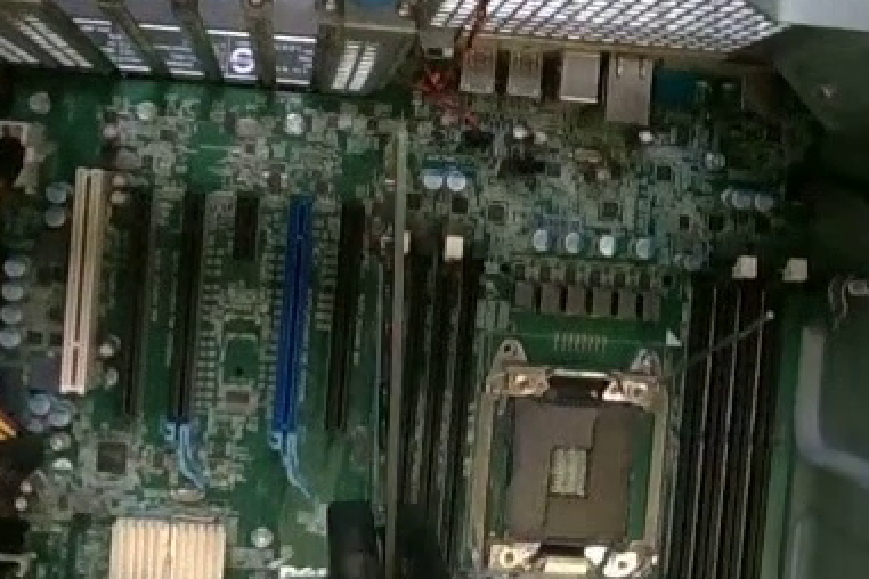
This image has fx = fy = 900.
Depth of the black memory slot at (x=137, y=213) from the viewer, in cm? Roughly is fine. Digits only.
35
